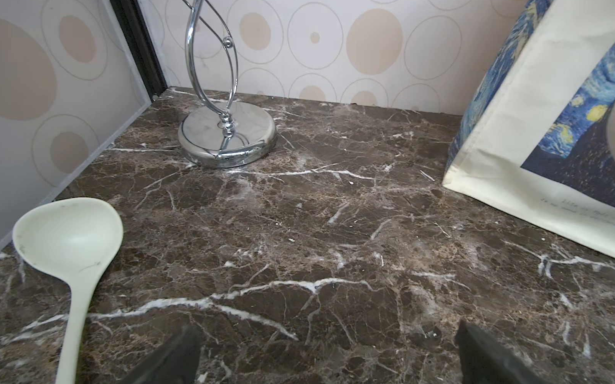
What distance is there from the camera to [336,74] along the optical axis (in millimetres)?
521

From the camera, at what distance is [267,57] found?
0.516 m

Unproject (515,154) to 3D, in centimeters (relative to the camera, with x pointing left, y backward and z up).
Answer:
(-23.6, -27.5, 4.0)

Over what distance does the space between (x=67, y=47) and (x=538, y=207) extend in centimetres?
67.2

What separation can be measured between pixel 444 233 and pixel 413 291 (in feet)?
0.292

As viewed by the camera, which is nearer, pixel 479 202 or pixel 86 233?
pixel 86 233

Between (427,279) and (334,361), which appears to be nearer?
(334,361)

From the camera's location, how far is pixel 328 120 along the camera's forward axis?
0.467 meters

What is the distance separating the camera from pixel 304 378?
0.677ft

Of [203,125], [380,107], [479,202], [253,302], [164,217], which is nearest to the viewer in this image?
[253,302]

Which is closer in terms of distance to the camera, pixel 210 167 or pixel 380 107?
pixel 210 167

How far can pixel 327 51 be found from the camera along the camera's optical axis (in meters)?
0.496

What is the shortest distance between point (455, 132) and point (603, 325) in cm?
32.0

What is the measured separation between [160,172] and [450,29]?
1.722 ft

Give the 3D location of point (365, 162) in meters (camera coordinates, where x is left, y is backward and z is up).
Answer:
(-0.089, -0.391, 0.043)

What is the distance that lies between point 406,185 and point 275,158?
7.65 inches

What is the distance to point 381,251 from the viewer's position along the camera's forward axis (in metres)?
0.284

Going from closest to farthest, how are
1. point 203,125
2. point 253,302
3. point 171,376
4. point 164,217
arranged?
point 171,376 < point 253,302 < point 164,217 < point 203,125

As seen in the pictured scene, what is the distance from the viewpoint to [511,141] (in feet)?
0.890

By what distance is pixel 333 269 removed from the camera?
0.270 metres

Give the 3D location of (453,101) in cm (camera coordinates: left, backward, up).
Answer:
(-31.0, -52.3, 17.9)

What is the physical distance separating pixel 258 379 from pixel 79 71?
0.482 m

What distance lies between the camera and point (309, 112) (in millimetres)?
484
